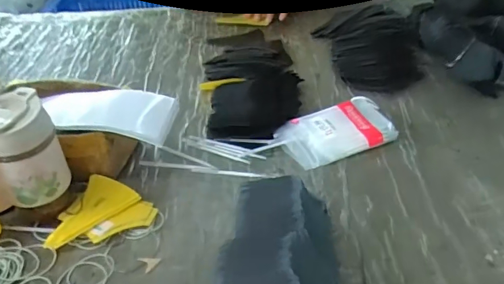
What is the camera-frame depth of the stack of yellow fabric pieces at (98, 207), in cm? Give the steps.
Edges: (43, 246), (137, 192)
True size across the line of sight ≈ 13.8 cm
Size in pixels = √((137 − 43)² + (246 − 192)²) = 108 px
Focal length ≈ 450 px
Distance from the camera = focal length × true size / size in pixels = 450 × 13.8 / 108 = 57.5 cm
